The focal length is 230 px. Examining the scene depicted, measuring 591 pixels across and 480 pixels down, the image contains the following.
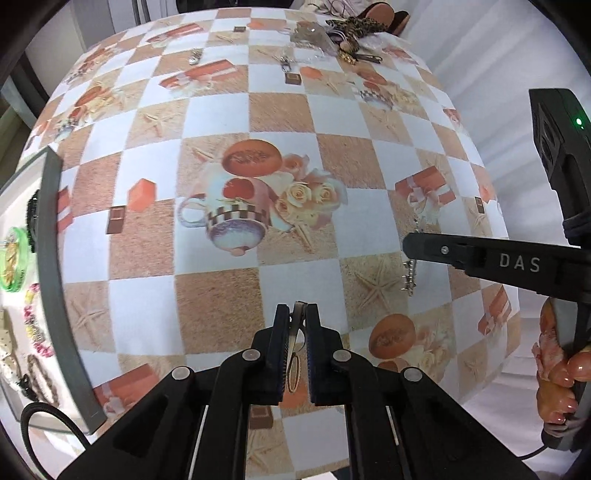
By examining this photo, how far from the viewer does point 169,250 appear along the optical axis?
0.157m

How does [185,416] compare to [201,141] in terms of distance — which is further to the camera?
[201,141]

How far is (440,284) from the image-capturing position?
205mm

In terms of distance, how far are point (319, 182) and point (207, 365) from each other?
177 mm

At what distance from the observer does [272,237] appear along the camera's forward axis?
0.577 feet

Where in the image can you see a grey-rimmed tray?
[55,280]

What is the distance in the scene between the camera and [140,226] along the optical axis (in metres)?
0.154

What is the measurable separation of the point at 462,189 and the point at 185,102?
14.12 inches

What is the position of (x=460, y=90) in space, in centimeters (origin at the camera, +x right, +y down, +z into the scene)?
(42.7, -42.7, 36.8)

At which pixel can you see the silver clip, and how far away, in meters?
(409,275), 0.194 meters

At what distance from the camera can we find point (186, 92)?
185 mm

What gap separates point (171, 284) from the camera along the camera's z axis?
0.152 m

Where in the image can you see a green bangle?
[14,258]

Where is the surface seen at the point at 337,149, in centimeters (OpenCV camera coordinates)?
(3.8, -10.2, 20.7)

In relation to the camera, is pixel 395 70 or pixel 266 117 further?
pixel 395 70

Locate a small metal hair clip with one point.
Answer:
(295,332)

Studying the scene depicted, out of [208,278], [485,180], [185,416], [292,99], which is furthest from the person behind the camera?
[485,180]

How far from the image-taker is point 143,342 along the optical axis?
5.44 inches

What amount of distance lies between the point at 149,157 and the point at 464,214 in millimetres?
365

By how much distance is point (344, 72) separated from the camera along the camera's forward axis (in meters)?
0.241

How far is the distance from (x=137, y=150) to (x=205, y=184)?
0.089m
